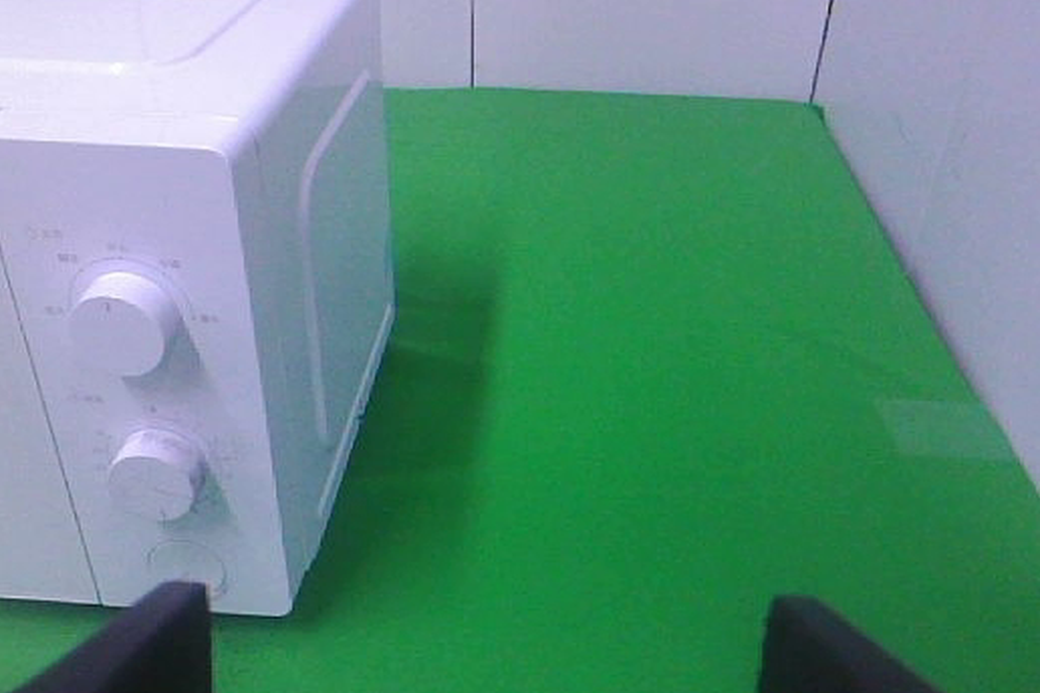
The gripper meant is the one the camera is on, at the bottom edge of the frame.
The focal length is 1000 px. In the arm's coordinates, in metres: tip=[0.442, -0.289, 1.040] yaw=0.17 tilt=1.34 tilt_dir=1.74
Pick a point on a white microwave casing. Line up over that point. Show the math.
White microwave casing: at (121, 266)
Where the gripper would land: below the picture
Gap right in the picture ≈ -0.132 m
Gap up in the picture ≈ 0.257 m
Picture right, in the arm's axes = (cos(yaw), sin(yaw)) = (cos(0.17), sin(0.17)) = (0.986, 0.169)
Picture up, in the arm's axes = (-sin(yaw), cos(yaw)) = (-0.169, 0.986)
Move = gap right × picture right + gap up × picture up = -0.132 × (0.986, 0.169) + 0.257 × (-0.169, 0.986) = (-0.174, 0.231) m
Goal = tip + move = (0.442, -0.289) + (-0.174, 0.231) = (0.268, -0.058) m
Distance to move = √((-0.174)² + 0.231²) = 0.289 m
Lined up to begin with (within 0.02 m)? 0.289 ≥ 0.02, so no
